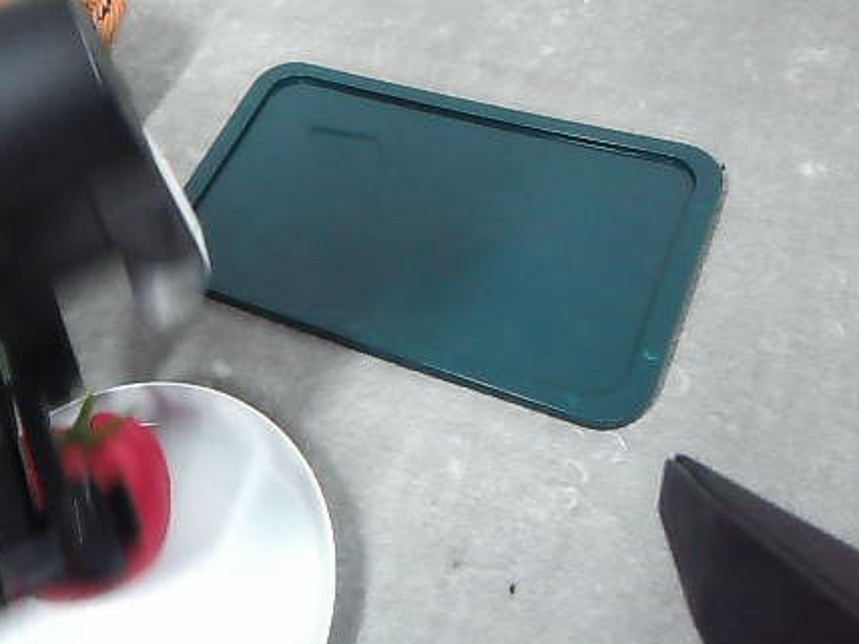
The longest measurement of the dark green tray is around 0.264 m.
